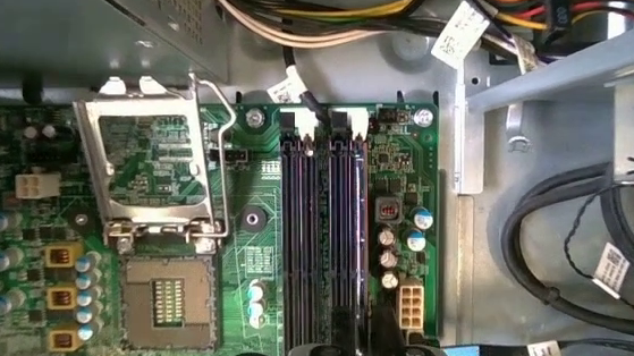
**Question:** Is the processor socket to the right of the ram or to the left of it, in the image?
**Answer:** left

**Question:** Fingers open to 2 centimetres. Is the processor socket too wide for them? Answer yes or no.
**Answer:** yes

